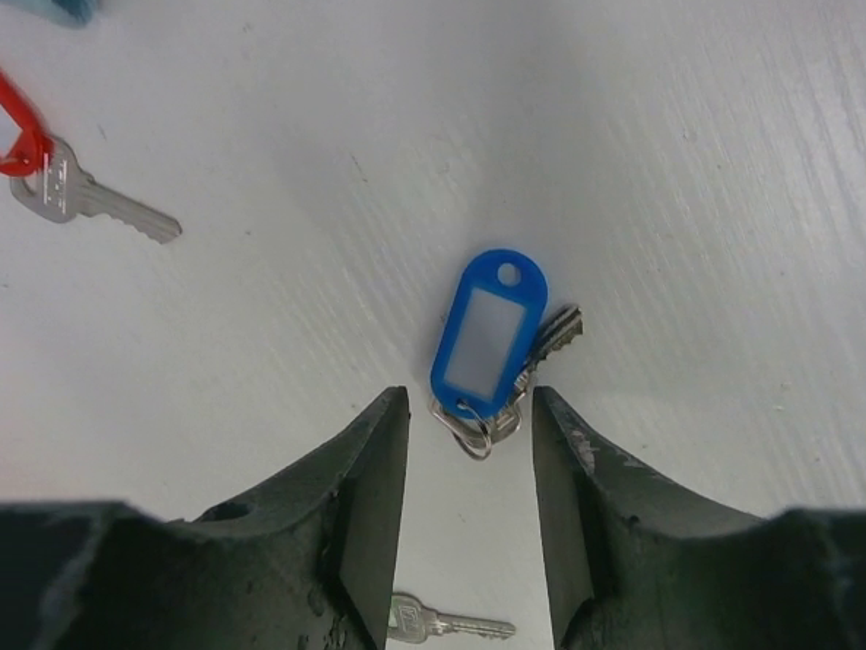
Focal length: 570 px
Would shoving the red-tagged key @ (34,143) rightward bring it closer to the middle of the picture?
yes
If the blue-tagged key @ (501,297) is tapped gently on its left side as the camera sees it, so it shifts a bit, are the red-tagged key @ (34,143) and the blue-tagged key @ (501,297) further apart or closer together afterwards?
further apart
